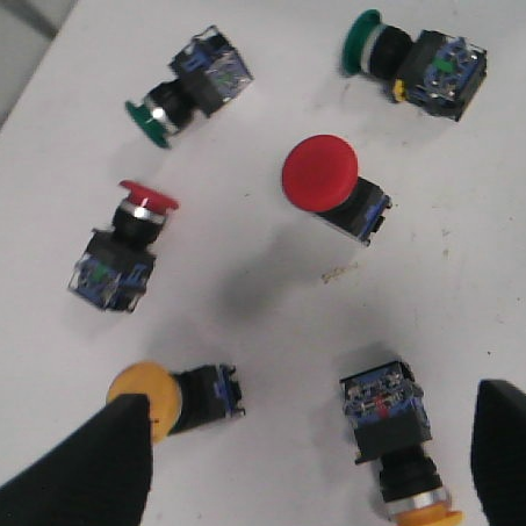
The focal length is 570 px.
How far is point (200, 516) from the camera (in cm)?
32.3
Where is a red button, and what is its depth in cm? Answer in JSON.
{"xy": [321, 168], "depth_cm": 26.7}
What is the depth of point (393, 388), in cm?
27.7
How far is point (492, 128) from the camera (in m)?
0.318
